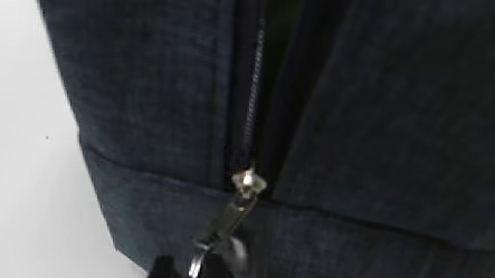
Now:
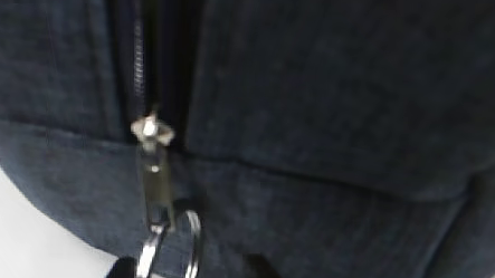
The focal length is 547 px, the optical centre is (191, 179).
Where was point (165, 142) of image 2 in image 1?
[258, 191]
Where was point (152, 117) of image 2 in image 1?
[250, 171]
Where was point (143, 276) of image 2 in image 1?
moved
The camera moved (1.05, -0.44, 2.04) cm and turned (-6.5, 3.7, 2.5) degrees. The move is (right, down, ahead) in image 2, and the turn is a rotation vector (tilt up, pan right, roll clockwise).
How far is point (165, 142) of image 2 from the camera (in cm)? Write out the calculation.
Match in image 1: (258, 191)
Lens distortion: small
With the camera's turn undone = (258, 191) rotated by (6.5, -3.7, -2.5) degrees = (222, 127)
Shift in x = 222 − 165 = 57 px
Pixels from centre = 222 − 191 = 31 px
Depth = (focal length × move right − pixels from centre × move ahead) / shift = (547 × 1.05 − 31 × 2.04) / 57 = (574.35 − 63.24) / 57 = 511.11 / 57 = 9.0 cm
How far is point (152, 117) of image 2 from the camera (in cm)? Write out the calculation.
Match in image 1: (250, 171)
Lens distortion: small
With the camera's turn undone = (250, 171) rotated by (6.5, -3.7, -2.5) degrees = (213, 107)
Shift in x = 213 − 152 = 61 px
Pixels from centre = 213 − 191 = 22 px
Depth = (focal length × move right − pixels from centre × move ahead) / shift = (547 × 1.05 − 22 × 2.04) / 61 = (574.35 − 44.88) / 61 = 529.47 / 61 = 8.7 cm
